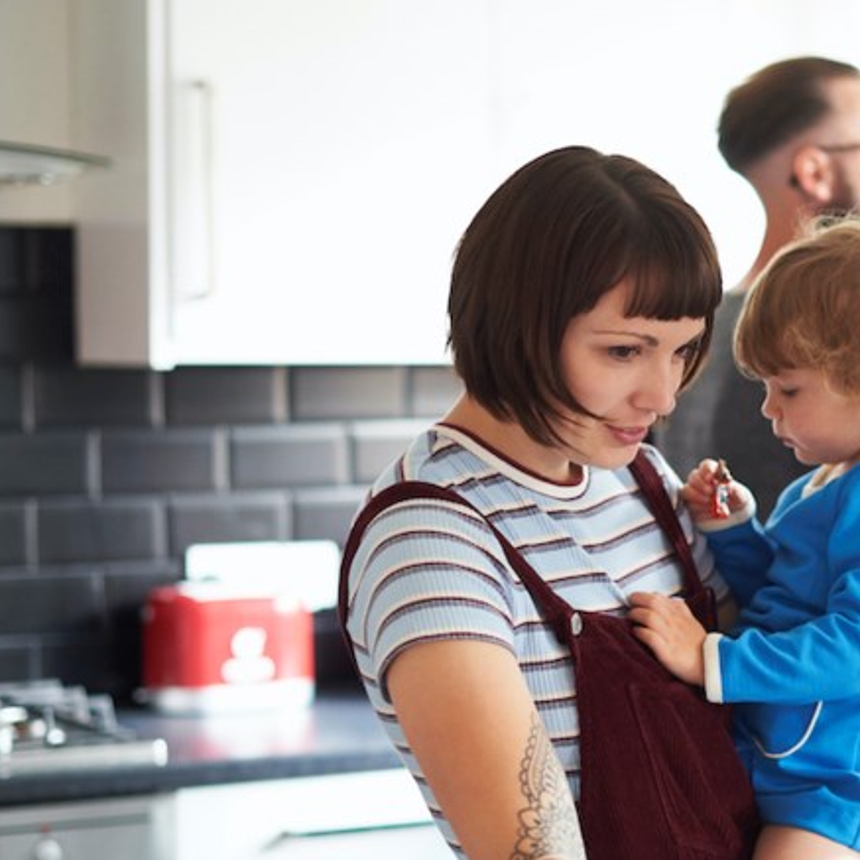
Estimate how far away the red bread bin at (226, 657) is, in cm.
364.3
